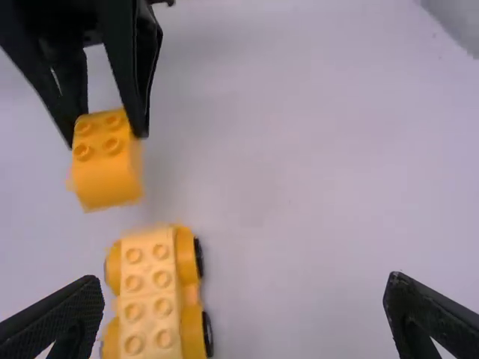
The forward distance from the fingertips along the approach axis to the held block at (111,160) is 7.1 centimetres.
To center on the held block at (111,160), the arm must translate left.
